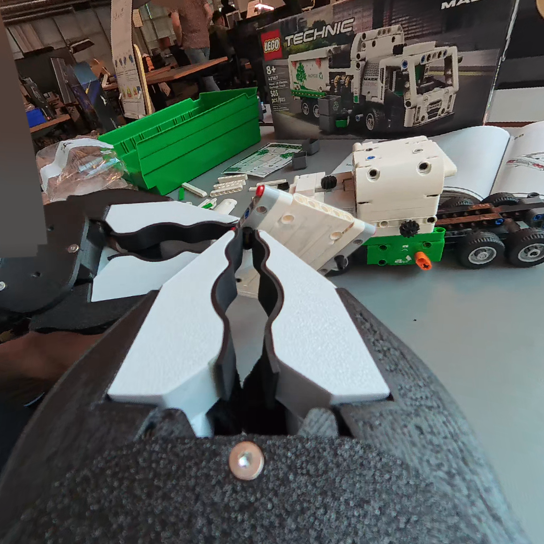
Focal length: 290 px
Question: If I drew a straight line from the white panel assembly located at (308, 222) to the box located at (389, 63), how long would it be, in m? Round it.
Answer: 0.41 m

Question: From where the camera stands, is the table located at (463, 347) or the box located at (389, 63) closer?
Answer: the table

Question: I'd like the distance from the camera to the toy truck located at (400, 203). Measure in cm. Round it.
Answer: 22 cm

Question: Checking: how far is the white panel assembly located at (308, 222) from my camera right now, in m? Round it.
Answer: 0.15 m

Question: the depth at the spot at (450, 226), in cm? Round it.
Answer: 26 cm

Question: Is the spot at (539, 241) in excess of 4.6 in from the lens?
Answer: yes

